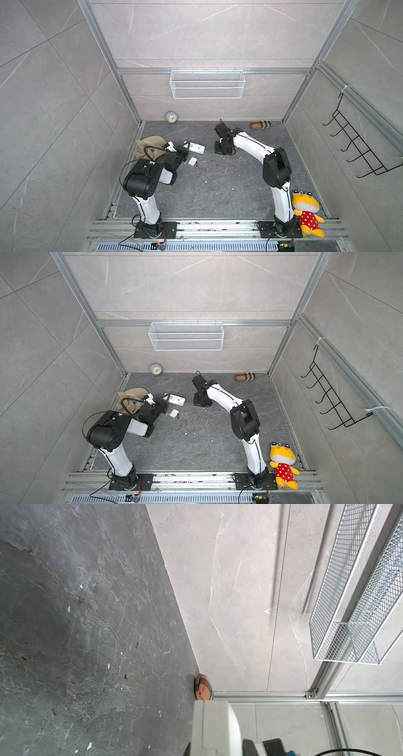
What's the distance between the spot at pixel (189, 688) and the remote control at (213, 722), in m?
approximately 0.511 meters

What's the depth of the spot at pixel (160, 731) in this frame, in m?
approximately 0.380 meters

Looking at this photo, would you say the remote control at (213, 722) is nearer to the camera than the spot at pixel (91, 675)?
yes

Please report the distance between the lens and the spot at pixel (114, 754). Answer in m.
approximately 0.251 meters

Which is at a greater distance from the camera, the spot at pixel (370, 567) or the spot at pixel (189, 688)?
the spot at pixel (189, 688)

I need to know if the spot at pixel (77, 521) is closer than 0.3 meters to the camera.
yes

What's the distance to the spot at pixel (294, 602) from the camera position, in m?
approximately 0.507 meters

